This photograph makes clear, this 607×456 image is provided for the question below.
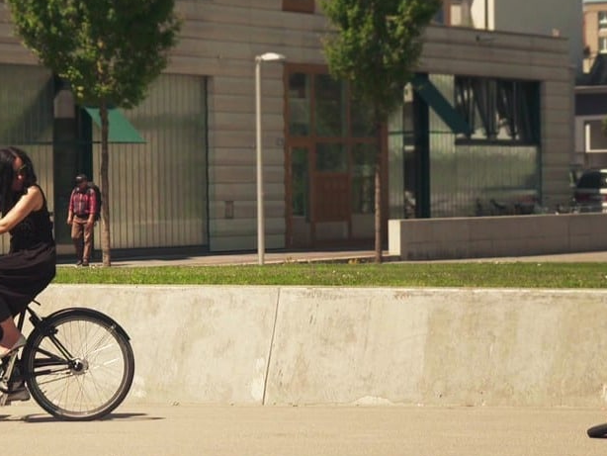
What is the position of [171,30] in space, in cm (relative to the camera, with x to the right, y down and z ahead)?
(-251, -376, 3493)

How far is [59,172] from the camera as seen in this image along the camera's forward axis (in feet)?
129

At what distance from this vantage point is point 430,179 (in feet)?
168

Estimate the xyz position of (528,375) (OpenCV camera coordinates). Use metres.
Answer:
(1.52, 1.00, 12.53)

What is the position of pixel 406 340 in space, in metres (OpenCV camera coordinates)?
(0.71, 0.78, 12.76)

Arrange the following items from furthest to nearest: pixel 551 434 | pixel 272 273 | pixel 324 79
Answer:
pixel 324 79 → pixel 272 273 → pixel 551 434

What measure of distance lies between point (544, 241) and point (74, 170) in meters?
11.1

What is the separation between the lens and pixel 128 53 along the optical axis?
34594mm

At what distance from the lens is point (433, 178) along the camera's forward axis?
51.5 m

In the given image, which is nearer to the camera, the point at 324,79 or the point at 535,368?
the point at 535,368

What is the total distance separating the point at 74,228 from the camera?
36.4 m

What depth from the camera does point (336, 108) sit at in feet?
157

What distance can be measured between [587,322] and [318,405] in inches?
76.1

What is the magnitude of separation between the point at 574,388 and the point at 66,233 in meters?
27.7

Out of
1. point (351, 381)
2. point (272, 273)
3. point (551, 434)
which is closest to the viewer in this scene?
point (551, 434)

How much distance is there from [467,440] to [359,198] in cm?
3835

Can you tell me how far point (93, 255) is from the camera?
128ft

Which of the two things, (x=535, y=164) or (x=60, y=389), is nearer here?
(x=60, y=389)

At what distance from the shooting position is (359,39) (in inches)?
1489

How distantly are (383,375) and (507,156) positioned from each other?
4286 cm

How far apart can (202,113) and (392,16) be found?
266 inches

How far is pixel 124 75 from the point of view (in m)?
34.5
